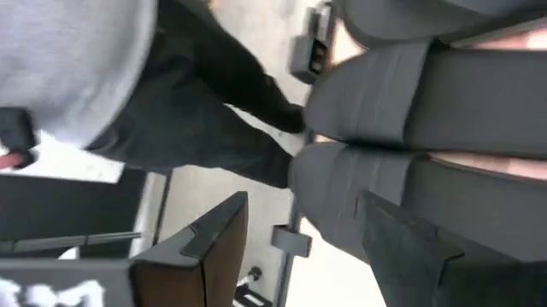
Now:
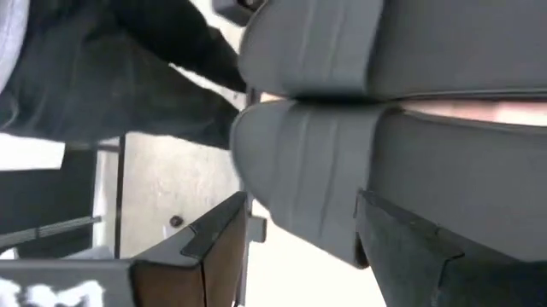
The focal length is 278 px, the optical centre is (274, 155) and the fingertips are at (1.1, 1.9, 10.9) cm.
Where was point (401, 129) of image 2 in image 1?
[429, 172]
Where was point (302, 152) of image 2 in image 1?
[350, 183]
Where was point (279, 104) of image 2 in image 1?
[334, 145]
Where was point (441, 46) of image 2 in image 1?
[463, 113]
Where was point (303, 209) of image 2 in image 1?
[348, 227]
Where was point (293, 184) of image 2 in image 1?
[341, 208]
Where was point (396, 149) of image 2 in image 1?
[424, 187]
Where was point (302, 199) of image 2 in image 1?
[347, 219]
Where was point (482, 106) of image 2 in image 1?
[495, 161]
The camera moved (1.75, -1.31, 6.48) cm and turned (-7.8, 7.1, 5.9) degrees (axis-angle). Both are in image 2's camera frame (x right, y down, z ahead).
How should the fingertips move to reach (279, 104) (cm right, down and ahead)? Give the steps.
Match in image 1: (334, 145)
Lens distortion: small
Corrected for the turn = (334, 145) rotated by (7.8, -7.1, -5.9) degrees = (296, 103)
Disparity in x = 296 - 279 = 17 px
Pixels from centre = 296 - 274 = 22 px
Depth = (focal length × move right - pixels from centre × move ahead) / disparity = (278 × 1.75 - 22 × 6.48) / 17 = (486.5 - 142.56) / 17 = 343.94 / 17 = 20.2 cm
Right of the camera = (x - centre x) × depth / focal length = (279 - 274) × 20.2 / 278 = 0.4 cm
Down from the camera = (y - centre y) × depth / focal length = (104 - 155) × 20.2 / 278 = -3.7 cm
From the fingertips = (right, down, depth) - fingertips = (0.4, -3.7, 20.2) - (1.1, 1.9, 10.9) = (-0.7, -5.6, 9.3) cm
Between the fingers? no
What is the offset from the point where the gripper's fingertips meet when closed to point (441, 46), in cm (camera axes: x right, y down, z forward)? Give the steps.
Match in image 1: (463, 113)
Lens distortion: small
Corrected for the turn = (463, 113) rotated by (7.8, -7.1, -5.9) degrees = (415, 61)
Disparity in x = 415 - 441 = -26 px
Pixels from centre = 415 - 274 = 141 px
Depth = (focal length × move right - pixels from centre × move ahead) / disparity = (278 × 1.75 - 141 × 6.48) / (-26) = (486.5 - 913.68) / (-26) = -427.18 / (-26) = 16.4 cm
Right of the camera ≈ 9.9 cm
Down from the camera ≈ -6.6 cm
From the fingertips = (right, down, depth) - fingertips = (9.9, -6.6, 16.4) - (1.1, 1.9, 10.9) = (8.8, -8.5, 5.5) cm
Between the fingers? no
